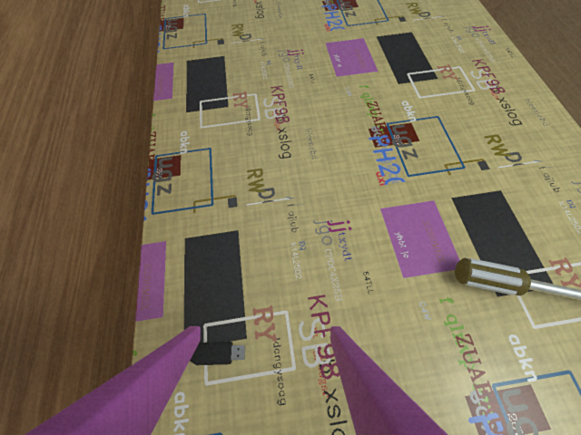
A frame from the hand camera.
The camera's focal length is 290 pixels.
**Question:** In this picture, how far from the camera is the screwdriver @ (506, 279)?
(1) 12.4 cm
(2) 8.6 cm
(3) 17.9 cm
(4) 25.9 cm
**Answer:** 4

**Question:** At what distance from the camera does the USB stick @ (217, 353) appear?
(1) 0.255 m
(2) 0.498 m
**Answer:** 1

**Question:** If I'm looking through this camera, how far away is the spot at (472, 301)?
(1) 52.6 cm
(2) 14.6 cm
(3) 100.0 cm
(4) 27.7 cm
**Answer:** 4

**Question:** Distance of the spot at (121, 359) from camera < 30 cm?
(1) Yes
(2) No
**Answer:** 2

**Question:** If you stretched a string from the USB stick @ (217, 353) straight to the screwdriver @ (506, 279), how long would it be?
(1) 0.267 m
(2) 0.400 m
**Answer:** 1

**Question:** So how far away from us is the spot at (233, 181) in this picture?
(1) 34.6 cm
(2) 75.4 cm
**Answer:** 1

